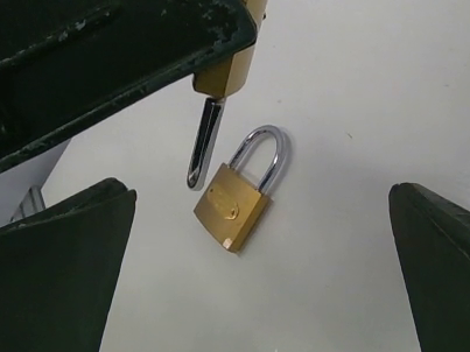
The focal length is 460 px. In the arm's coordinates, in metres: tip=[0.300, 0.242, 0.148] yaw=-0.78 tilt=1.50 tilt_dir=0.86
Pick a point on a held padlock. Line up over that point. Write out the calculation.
Held padlock: at (228, 75)
Spot straight below the gripper: (446, 283)
Offset right in the image ≈ 0.016 m (as if seen from straight overhead; perspective puts the point's pixel left of the landing spot)
Offset up in the image ≈ 0.019 m
Image right, in the arm's axes = (cos(yaw), sin(yaw)) = (cos(-0.78), sin(-0.78)) = (0.711, -0.703)
Image up, in the arm's axes = (-sin(yaw), cos(yaw)) = (0.703, 0.711)
Move = offset right × image right + offset up × image up = 0.016 × (0.711, -0.703) + 0.019 × (0.703, 0.711) = (0.025, 0.002) m
Goal = tip + move = (0.300, 0.242) + (0.025, 0.002) = (0.325, 0.244) m
Distance to move = √(0.025² + 0.002²) = 0.025 m
Lined up to begin with (within 0.02 m)? 0.025 ≥ 0.02, so no
